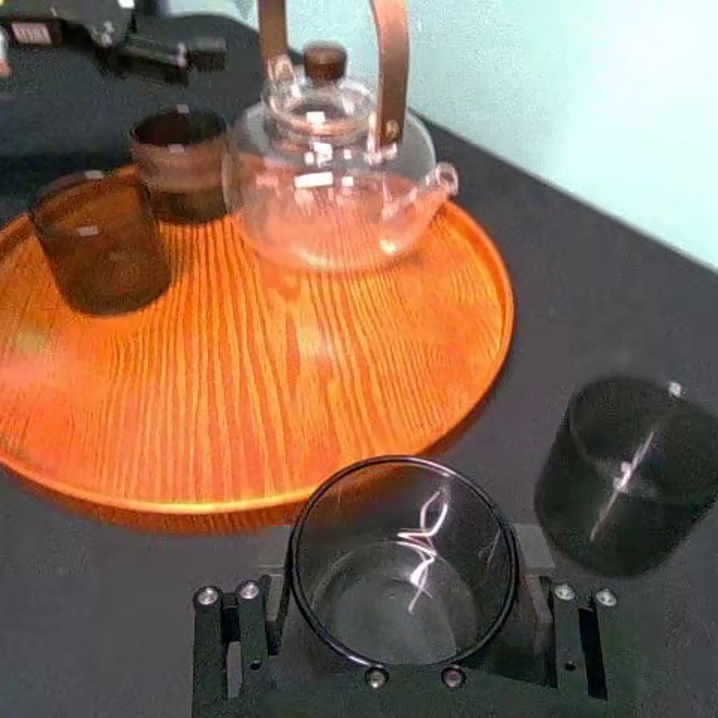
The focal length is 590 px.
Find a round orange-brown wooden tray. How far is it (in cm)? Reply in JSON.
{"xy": [193, 412], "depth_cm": 29.8}
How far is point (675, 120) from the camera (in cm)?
40.0
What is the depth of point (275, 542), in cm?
17.1
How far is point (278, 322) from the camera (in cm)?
35.0
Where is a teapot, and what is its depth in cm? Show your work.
Pixel: (334, 180)
Opposite edges: (340, 45), (340, 269)
Size in the image = 269 − 45 = 224 px
Actual size ≈ 12.9 cm
Depth = focal length × actual size ÷ size in the image = 590 × 12.9 ÷ 224 = 34.0 cm
